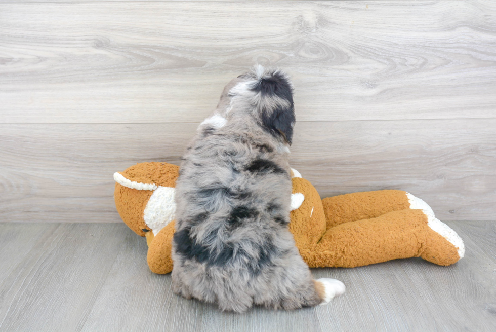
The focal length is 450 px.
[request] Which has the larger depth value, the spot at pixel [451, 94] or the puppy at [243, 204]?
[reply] The farther one is the spot at pixel [451, 94].
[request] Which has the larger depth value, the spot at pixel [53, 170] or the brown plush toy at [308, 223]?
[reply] The farther one is the spot at pixel [53, 170].
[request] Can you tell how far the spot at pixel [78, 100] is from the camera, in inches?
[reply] Roughly 30.9in from the viewpoint.
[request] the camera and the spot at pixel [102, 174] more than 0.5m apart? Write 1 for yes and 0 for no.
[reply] 1
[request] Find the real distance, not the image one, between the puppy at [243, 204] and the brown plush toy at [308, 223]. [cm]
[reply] Best guess: 15.4cm.
